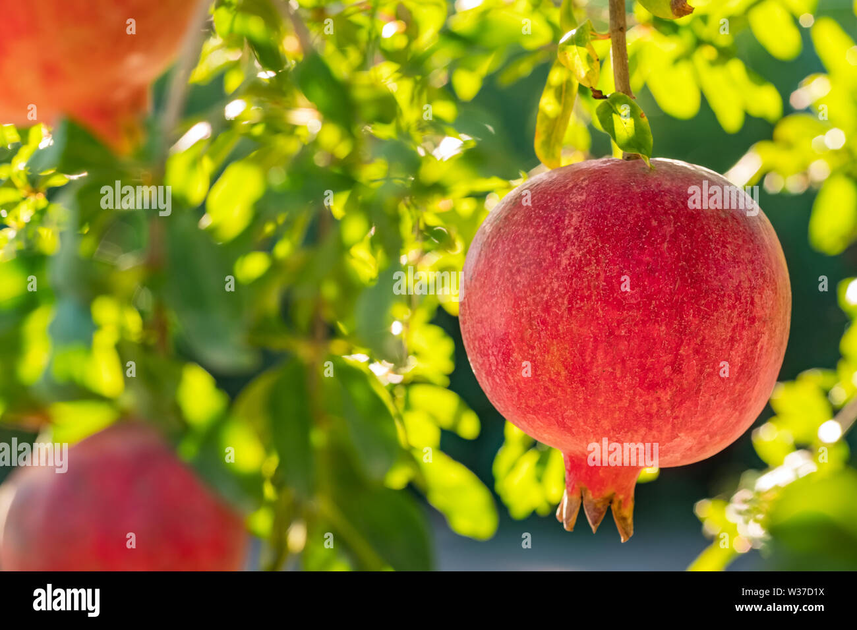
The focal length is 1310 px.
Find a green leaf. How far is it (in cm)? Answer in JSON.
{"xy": [205, 298], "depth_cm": 36.9}
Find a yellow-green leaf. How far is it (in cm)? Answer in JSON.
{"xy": [625, 124], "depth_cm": 32.4}
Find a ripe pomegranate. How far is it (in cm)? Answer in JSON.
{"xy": [624, 318], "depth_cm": 33.2}
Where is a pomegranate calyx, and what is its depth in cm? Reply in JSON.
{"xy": [598, 495], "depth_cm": 38.2}
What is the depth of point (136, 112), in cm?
41.7
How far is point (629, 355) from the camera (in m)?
0.333
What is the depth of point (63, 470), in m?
0.391
